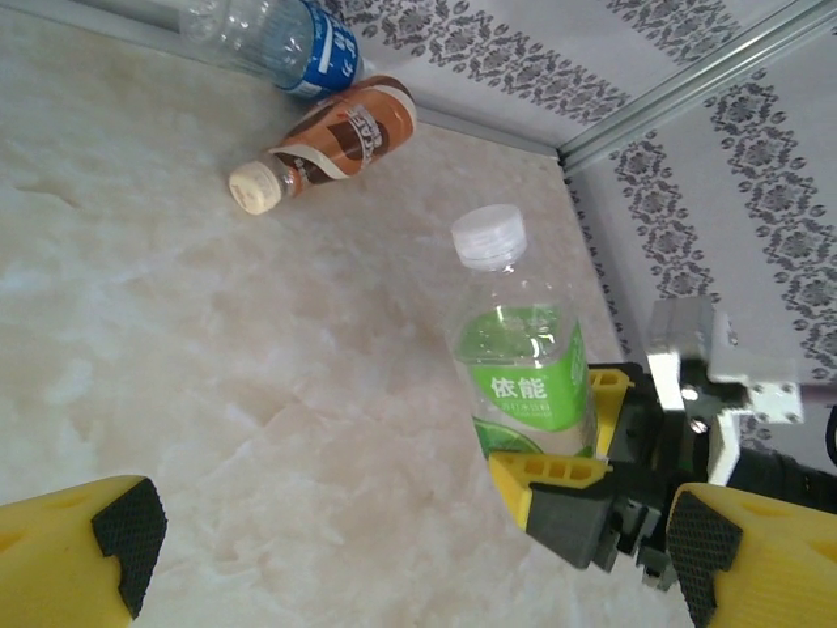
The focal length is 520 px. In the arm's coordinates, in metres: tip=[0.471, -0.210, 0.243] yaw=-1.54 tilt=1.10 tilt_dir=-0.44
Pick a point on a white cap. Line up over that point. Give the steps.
White cap: pixel (489, 236)
Spot straight below the gripper: (98, 544)
Error right in the picture ≈ 0.081 m
Error up in the picture ≈ 0.122 m
Picture right, in the arm's axes = (cos(yaw), sin(yaw)) = (cos(-1.54), sin(-1.54)) = (0.031, -1.000)
Picture up, in the arm's axes = (-sin(yaw), cos(yaw)) = (1.000, 0.031)
Move = error right × picture right + error up × picture up = 0.081 × (0.031, -1.000) + 0.122 × (1.000, 0.031) = (0.125, -0.077) m
New position = tip + move = (0.471, -0.210) + (0.125, -0.077) = (0.596, -0.287) m
Distance to move = √(0.125² + (-0.077)²) = 0.147 m
Lined up before moving (within 0.02 m)? 0.147 ≥ 0.02, so no
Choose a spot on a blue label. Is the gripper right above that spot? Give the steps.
Blue label: pixel (332, 64)
Spot straight below the gripper: (98, 544)
Error right in the picture ≈ 0.059 m
Error up in the picture ≈ 0.330 m
Picture right, in the arm's axes = (cos(yaw), sin(yaw)) = (cos(-1.54), sin(-1.54)) = (0.031, -1.000)
Picture up, in the arm's axes = (-sin(yaw), cos(yaw)) = (1.000, 0.031)
Move = error right × picture right + error up × picture up = 0.059 × (0.031, -1.000) + 0.330 × (1.000, 0.031) = (0.332, -0.049) m
New position = tip + move = (0.471, -0.210) + (0.332, -0.049) = (0.803, -0.259) m
Distance to move = √(0.332² + (-0.049)²) = 0.336 m
Lined up (within 0.02 m)? 0.336 ≥ 0.02, so no
